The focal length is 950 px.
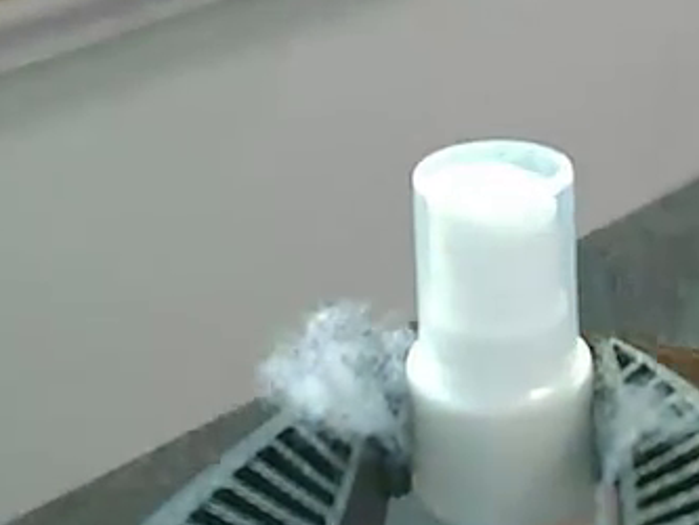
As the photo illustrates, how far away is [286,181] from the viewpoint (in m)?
0.50

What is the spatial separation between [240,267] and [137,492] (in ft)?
0.44

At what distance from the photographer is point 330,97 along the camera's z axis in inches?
19.23

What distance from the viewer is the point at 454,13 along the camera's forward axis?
491 millimetres

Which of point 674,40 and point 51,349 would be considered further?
point 674,40

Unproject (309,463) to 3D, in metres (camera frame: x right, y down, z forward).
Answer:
(-0.004, 0.023, 0.111)

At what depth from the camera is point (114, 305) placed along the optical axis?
498 millimetres

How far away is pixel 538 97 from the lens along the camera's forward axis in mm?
541

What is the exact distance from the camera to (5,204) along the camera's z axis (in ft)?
1.48

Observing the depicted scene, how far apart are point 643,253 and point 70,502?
0.37 meters

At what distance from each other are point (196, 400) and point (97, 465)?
0.199 feet

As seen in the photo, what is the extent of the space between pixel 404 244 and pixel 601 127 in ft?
0.47

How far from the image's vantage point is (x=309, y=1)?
457 mm

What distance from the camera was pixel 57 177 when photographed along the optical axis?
454 millimetres

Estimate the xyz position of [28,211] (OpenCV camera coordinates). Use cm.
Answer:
(-14.7, -2.4, 45.7)

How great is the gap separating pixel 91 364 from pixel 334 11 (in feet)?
0.72

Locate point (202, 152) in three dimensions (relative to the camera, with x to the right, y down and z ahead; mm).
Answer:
(-72, -54, 476)

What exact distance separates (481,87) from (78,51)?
213 millimetres

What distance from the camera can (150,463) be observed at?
545 millimetres

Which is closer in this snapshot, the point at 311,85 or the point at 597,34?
the point at 311,85

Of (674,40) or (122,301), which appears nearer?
(122,301)
